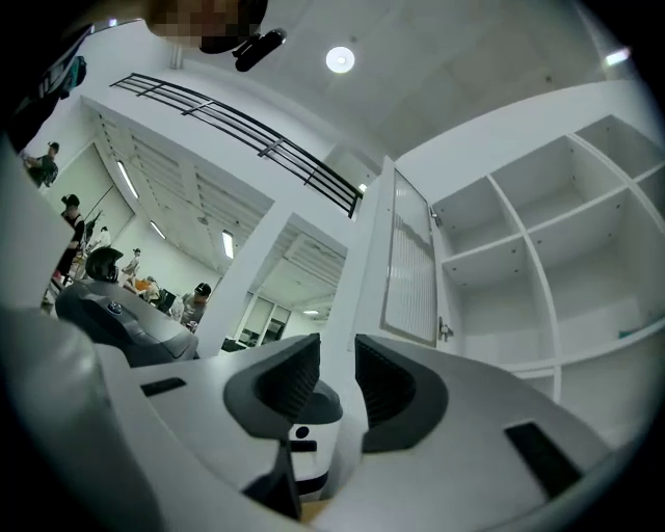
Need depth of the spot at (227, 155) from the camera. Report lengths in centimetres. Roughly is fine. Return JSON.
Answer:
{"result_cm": 136}
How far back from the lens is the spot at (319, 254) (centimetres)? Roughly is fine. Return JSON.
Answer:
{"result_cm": 265}
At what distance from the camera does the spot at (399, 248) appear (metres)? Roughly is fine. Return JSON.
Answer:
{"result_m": 0.35}
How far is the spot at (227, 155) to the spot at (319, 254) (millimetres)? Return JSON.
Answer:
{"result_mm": 1927}
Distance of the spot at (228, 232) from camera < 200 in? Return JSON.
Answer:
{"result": true}
